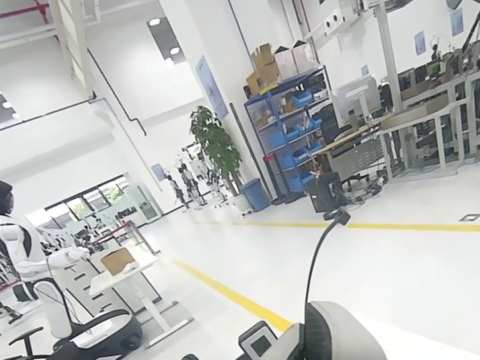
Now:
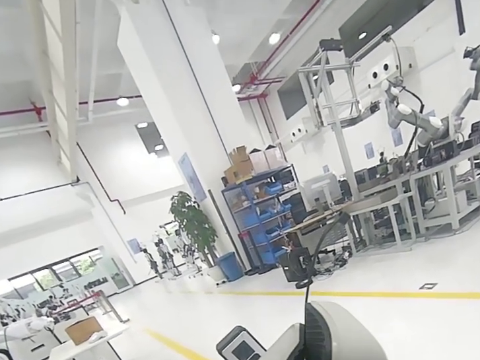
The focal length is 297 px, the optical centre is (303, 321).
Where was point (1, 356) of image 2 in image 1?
[48, 284]
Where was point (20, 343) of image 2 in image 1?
[63, 272]
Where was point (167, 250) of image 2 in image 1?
[191, 177]
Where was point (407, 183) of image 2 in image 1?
[462, 87]
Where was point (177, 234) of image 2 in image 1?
[201, 158]
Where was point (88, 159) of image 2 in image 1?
[102, 69]
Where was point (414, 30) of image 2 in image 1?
out of view
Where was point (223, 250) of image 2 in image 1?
[248, 176]
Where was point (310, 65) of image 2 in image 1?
out of view
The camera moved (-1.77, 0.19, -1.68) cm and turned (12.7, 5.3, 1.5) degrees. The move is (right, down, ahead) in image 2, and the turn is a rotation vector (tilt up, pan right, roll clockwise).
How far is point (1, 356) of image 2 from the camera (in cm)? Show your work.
In image 1: (48, 284)
Lens distortion: small
Corrected for the turn = (48, 284) rotated by (-12.7, -5.3, -1.5) degrees = (-4, 357)
Shift in x = -4 - 1 = -5 px, too small to triangulate
Depth by eye ≈ 220.1 cm
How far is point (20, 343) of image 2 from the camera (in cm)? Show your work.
In image 1: (63, 272)
Lens distortion: small
Corrected for the turn = (63, 272) rotated by (-12.7, -5.3, -1.5) degrees = (16, 344)
Shift in x = 16 - 20 = -4 px, too small to triangulate
Depth by eye ≈ 274.0 cm
